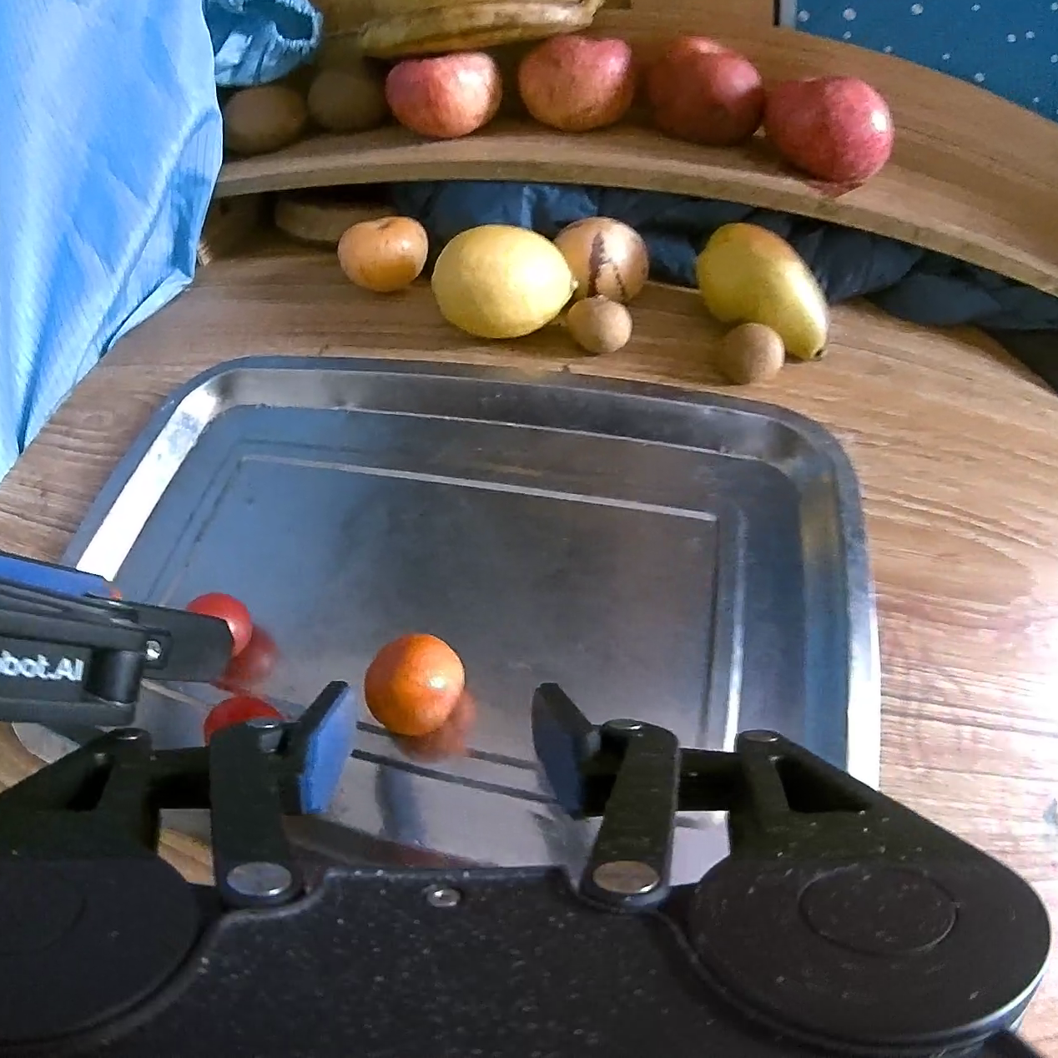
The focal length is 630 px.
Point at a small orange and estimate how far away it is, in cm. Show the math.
Pixel: (415, 675)
Edges: (387, 728), (440, 640)
Size in pixels = sqrt((440 - 387)^2 + (728 - 640)^2) = 103 px
Physical size ≈ 2.9 cm
Depth = focal length * physical size / size in pixels = 630 * 2.9 / 103 = 17.7 cm
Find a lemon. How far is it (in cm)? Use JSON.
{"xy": [499, 279], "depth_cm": 25.1}
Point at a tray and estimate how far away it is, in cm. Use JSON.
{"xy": [656, 551], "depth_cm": 20.8}
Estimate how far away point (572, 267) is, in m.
0.27
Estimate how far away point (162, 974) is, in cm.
4.0
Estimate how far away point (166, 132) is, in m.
0.28
